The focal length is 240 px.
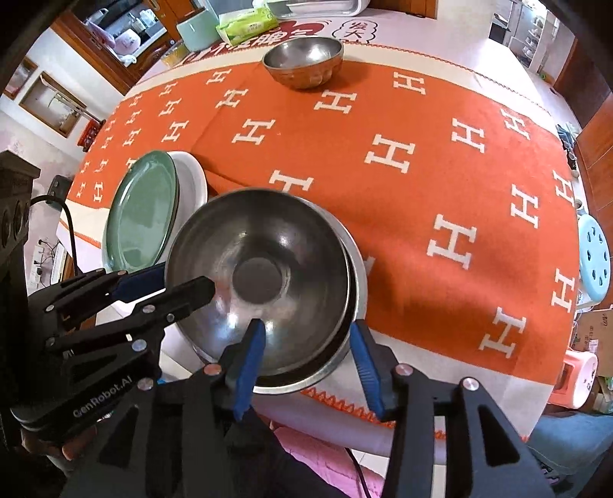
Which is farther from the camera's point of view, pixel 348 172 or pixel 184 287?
pixel 348 172

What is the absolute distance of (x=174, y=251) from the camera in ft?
0.486

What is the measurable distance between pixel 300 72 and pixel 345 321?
27.8cm

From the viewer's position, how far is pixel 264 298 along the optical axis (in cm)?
17.4

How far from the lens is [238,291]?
0.175 metres

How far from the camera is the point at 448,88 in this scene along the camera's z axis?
0.217 metres

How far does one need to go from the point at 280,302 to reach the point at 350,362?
79 mm

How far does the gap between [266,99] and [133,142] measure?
311 mm

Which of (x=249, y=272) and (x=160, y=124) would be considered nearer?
(x=249, y=272)

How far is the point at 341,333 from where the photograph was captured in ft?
0.476

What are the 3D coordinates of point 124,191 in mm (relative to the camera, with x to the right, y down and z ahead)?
(-267, -107, 253)

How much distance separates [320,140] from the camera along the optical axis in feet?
0.768

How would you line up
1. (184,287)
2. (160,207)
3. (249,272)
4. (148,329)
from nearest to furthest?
(148,329) → (184,287) → (249,272) → (160,207)

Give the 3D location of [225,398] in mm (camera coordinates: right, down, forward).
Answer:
(-28, 45, 66)

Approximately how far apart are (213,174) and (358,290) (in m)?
0.219

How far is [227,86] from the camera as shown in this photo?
0.300 meters

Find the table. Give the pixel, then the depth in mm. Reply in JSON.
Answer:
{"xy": [440, 363], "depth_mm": 166}

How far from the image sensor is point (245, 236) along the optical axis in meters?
0.171
